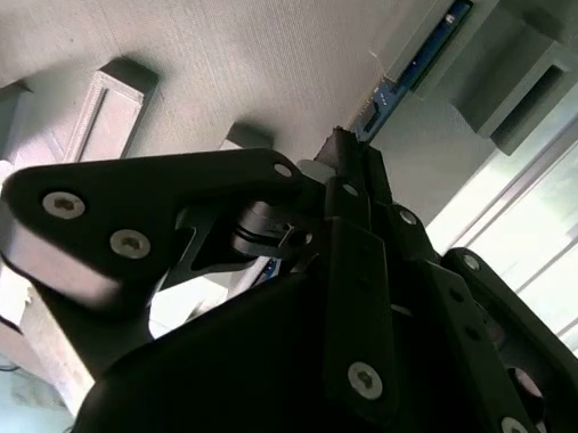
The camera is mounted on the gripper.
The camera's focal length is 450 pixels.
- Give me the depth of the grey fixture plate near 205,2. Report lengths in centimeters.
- 14.5 centimeters
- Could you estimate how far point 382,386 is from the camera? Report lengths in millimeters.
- 68 millimeters
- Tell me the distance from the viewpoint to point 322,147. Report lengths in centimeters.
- 16.1 centimeters
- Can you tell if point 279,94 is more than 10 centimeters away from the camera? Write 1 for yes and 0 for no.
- 1
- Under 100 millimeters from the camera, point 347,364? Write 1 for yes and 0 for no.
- 1
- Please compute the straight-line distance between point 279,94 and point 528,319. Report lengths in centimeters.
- 10.7 centimeters
